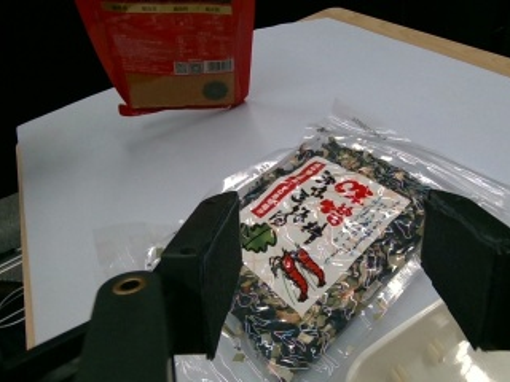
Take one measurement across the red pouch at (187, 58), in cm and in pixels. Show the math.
Physical size ≈ 15.2 cm
Opposite edges: (99, 58), (251, 58)
Apparent size = 251 − 99 = 152 px
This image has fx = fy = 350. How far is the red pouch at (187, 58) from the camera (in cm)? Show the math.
Distance from the camera = focal length × physical size ÷ apparent size = 350 × 15.2 ÷ 152 = 35.0 cm
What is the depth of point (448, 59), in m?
0.433
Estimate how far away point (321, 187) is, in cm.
28.6
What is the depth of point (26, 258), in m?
0.311
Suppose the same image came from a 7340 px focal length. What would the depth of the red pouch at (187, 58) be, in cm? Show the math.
Distance from the camera = focal length × physical size ÷ apparent size = 7340 × 15.2 ÷ 152 = 734.0 cm
